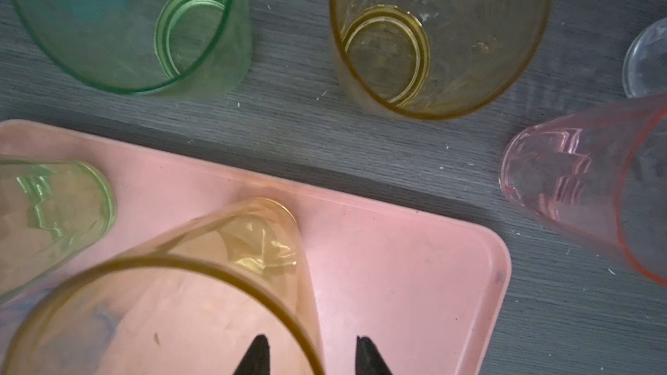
> Which edge of the photo, left or right, is the yellow-green tumbler at (x=20, y=216) farther from?
(a) right
(b) left
a
> If the yellow-green tumbler at (x=20, y=216) were slid straight up to the top edge of the photo, would it still be in the right half?
(a) yes
(b) no
b
